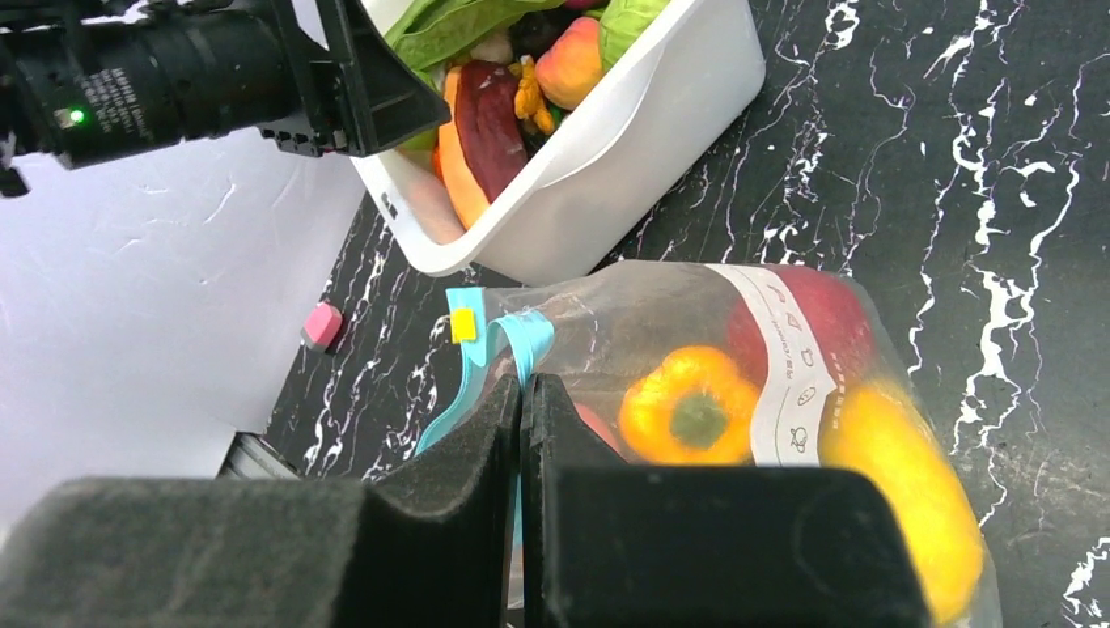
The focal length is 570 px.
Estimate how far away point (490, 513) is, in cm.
8.7
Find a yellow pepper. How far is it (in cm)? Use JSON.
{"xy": [529, 105], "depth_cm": 49.8}
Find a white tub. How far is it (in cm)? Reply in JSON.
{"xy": [680, 85], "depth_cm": 38.6}
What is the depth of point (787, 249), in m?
0.404
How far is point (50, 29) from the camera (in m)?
0.235
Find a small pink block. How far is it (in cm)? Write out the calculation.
Location: (325, 319)
Endpoints: (309, 348), (334, 306)
Span in the image = sqrt((334 - 309)^2 + (348 - 306)^2) = 49 px
Real span ≈ 6.0 cm
Depth = focal length * real span / span in the image = 570 * 6.0 / 49 = 69.8 cm
